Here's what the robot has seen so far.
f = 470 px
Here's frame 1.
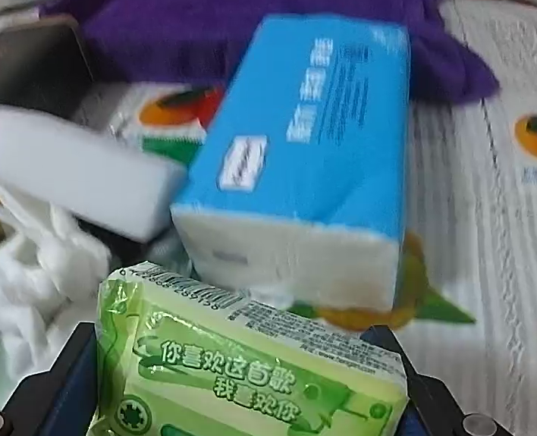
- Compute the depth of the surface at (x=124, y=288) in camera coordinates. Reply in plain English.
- It's about 0.098m away.
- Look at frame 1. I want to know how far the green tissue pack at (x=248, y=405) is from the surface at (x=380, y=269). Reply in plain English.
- Estimated: 0.098m.
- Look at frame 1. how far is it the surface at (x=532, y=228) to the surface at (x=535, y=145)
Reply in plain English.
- I'd say 0.068m.
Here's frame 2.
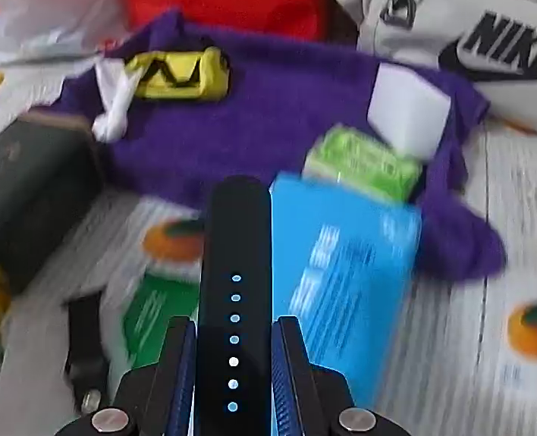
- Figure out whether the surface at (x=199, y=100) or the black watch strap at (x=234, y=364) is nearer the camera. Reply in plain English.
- The black watch strap at (x=234, y=364) sits closer.
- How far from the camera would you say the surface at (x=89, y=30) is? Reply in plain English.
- 0.489m from the camera.
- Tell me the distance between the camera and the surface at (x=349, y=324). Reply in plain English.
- I'd say 0.200m.
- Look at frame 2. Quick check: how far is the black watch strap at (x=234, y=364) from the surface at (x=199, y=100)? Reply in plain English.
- Just about 0.338m.
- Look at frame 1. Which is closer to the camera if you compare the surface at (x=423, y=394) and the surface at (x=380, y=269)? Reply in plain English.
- The surface at (x=423, y=394), I think.
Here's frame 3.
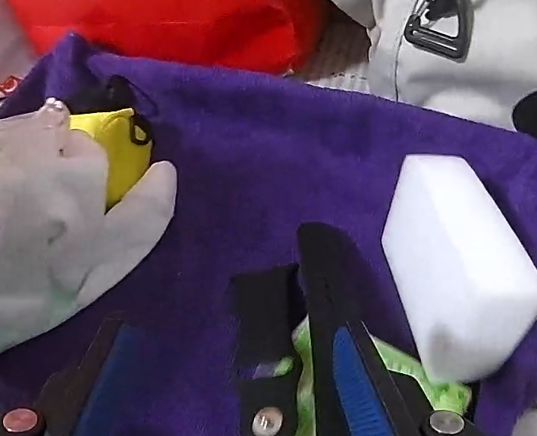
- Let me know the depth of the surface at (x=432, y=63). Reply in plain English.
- Depth: 0.211m.
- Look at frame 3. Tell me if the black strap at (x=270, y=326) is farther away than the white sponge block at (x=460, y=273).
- Yes
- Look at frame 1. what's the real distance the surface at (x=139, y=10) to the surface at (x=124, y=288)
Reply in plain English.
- Around 0.394m.
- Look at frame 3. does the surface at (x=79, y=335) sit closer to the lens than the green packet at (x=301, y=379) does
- No
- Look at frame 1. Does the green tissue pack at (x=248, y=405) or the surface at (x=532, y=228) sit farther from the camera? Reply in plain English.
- the surface at (x=532, y=228)
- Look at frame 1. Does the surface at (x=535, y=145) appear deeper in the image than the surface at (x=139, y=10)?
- No
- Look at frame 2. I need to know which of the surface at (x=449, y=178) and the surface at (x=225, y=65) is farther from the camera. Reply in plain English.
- The surface at (x=225, y=65) lies farther out.
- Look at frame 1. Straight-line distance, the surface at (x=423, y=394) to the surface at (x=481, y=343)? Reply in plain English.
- Approximately 0.113m.
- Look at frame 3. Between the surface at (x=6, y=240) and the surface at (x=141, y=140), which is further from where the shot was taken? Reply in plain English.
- The surface at (x=141, y=140), it's more distant.
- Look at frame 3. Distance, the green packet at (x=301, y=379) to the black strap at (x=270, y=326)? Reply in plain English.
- About 0.029m.
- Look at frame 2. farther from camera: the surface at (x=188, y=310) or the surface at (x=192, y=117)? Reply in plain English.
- Farther: the surface at (x=192, y=117)
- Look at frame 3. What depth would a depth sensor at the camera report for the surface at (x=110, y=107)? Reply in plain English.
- About 0.278m from the camera.
